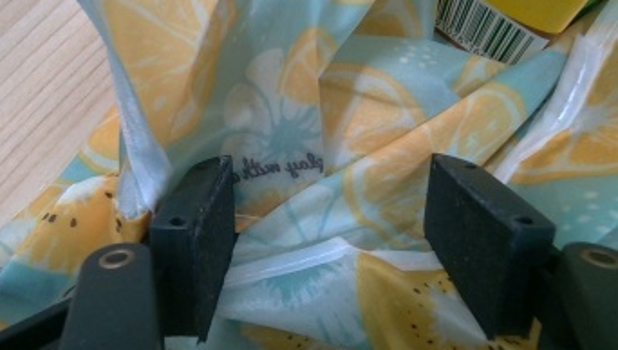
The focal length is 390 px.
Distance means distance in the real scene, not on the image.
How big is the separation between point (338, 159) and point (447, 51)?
0.161 ft

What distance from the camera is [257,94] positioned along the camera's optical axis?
0.090m

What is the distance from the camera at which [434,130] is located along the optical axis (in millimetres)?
98

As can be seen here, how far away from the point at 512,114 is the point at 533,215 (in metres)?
0.036

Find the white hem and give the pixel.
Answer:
(134,150)

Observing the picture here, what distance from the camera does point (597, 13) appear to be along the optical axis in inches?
4.70

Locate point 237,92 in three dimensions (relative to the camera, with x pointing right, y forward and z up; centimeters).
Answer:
(-1.6, 8.8, 1.9)

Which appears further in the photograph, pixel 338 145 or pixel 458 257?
pixel 338 145

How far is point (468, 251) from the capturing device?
0.266 ft

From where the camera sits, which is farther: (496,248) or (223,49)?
(223,49)

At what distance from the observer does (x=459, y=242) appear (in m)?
0.084

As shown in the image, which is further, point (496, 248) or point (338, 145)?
point (338, 145)

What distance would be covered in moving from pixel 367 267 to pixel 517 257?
0.030 meters

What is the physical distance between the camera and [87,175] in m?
0.108

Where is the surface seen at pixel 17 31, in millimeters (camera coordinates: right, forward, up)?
(-112, 141, 55)

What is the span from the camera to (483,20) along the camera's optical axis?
0.394ft

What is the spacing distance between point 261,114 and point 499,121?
5.9cm

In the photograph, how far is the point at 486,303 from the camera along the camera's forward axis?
76 millimetres
